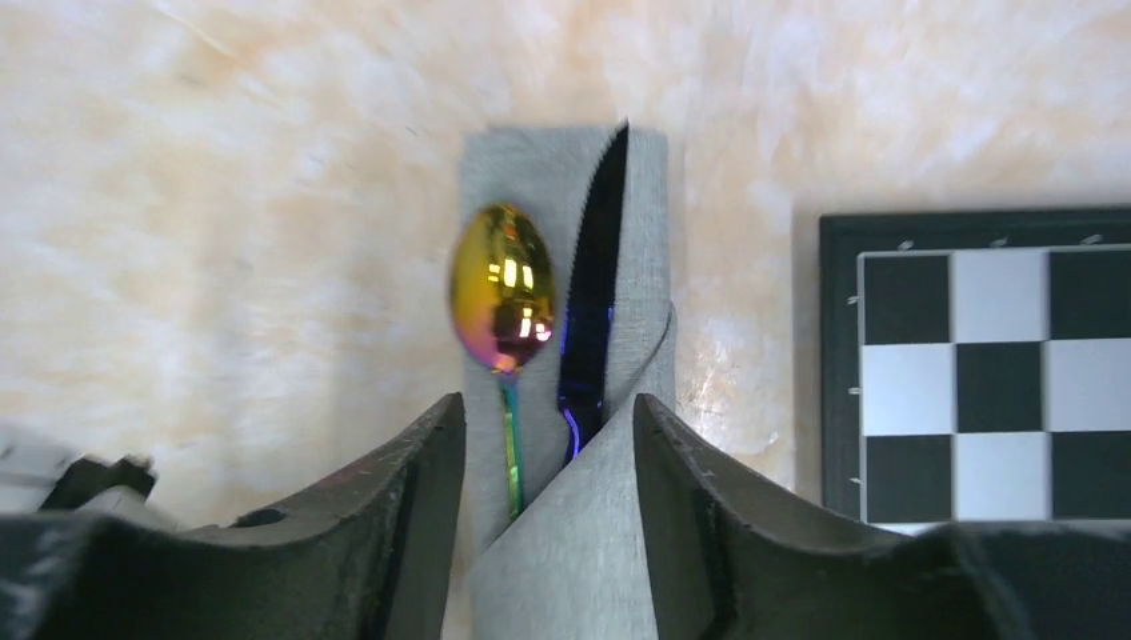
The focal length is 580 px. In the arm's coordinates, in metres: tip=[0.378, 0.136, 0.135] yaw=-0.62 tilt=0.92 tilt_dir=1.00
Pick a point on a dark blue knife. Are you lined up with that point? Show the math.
Dark blue knife: at (599, 236)
Going straight down, the gripper lands at: (564, 386)
Gap right in the image ≈ 0.013 m
Gap up in the image ≈ 0.060 m
Image right, in the arm's axes = (cos(yaw), sin(yaw)) = (cos(-0.62), sin(-0.62)) = (0.814, -0.581)
Image up, in the arm's axes = (-sin(yaw), cos(yaw)) = (0.581, 0.814)
Move = gap right · image right + gap up · image up = 0.013 · (0.814, -0.581) + 0.060 · (0.581, 0.814) = (0.045, 0.041) m
New position = tip + move = (0.378, 0.136) + (0.045, 0.041) = (0.423, 0.177) m
Length of the move = √(0.045² + 0.041²) = 0.061 m
Lined up (within 0.02 m)? 0.061 ≥ 0.02, so no
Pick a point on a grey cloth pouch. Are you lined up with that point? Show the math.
Grey cloth pouch: at (559, 570)
Going straight down, the gripper lands at: (564, 386)
Gap right in the image ≈ -0.002 m
Gap up in the image ≈ -0.071 m
Image right, in the arm's axes = (cos(yaw), sin(yaw)) = (cos(-0.62), sin(-0.62)) = (0.814, -0.581)
Image up, in the arm's axes = (-sin(yaw), cos(yaw)) = (0.581, 0.814)
Move = gap right · image right + gap up · image up = -0.002 · (0.814, -0.581) + (-0.071) · (0.581, 0.814) = (-0.043, -0.057) m
New position = tip + move = (0.378, 0.136) + (-0.043, -0.057) = (0.335, 0.079) m
Length of the move = √((-0.043)² + (-0.057)²) = 0.071 m
Lined up (within 0.02 m)? 0.071 ≥ 0.02, so no
